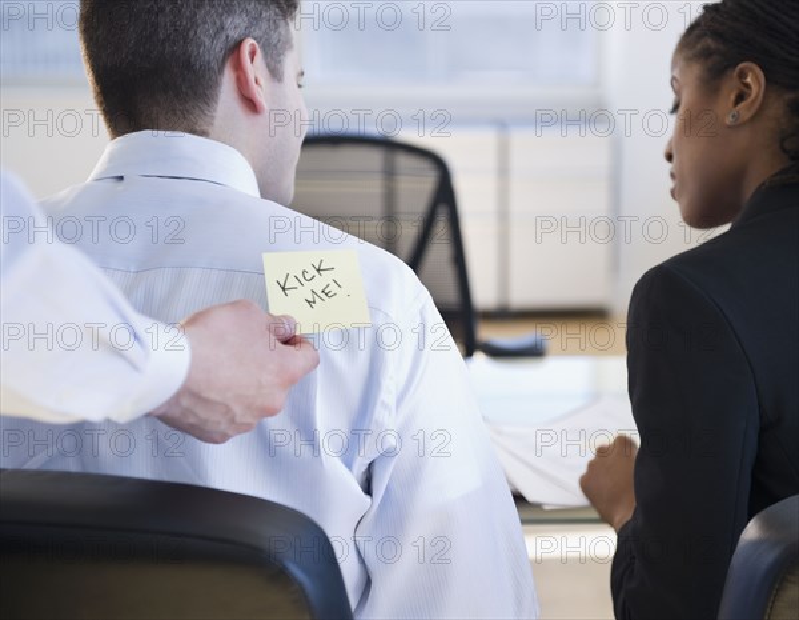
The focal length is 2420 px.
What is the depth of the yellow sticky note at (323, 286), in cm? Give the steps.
Opposite edges: (265, 291), (364, 291)
Real size: about 8.6 cm
Size in pixels = 364 - 265 = 99 px
Depth = focal length * real size / size in pixels = 2420 * 8.6 / 99 = 210.2 cm
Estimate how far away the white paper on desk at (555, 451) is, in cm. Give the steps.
Opposite edges: (505, 474), (638, 439)
Real size: about 14.8 cm
Size in pixels = sqrt((638 - 505)^2 + (474 - 439)^2) = 138 px
Depth = focal length * real size / size in pixels = 2420 * 14.8 / 138 = 259.5 cm
